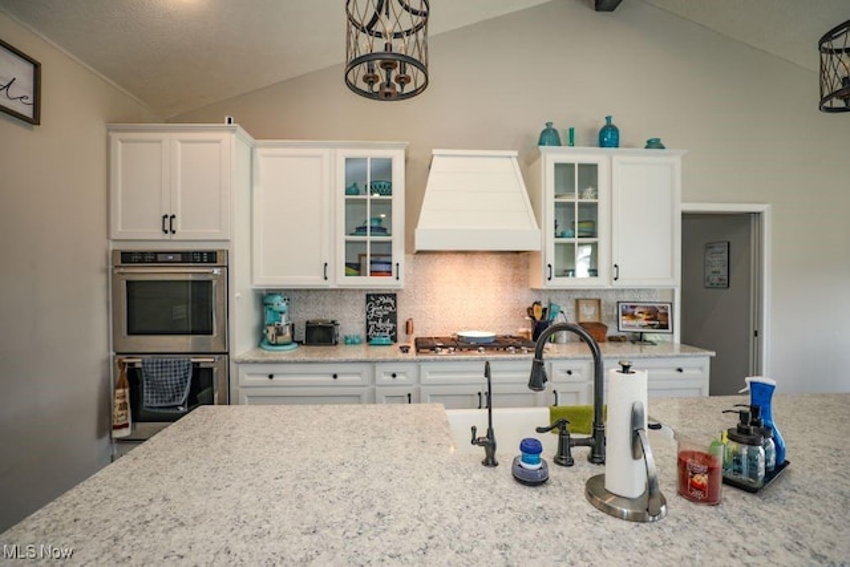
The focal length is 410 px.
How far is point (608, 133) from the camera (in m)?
3.180
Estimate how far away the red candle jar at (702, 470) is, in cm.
94.9
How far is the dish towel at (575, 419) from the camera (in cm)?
156.3
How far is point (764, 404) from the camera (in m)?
1.080
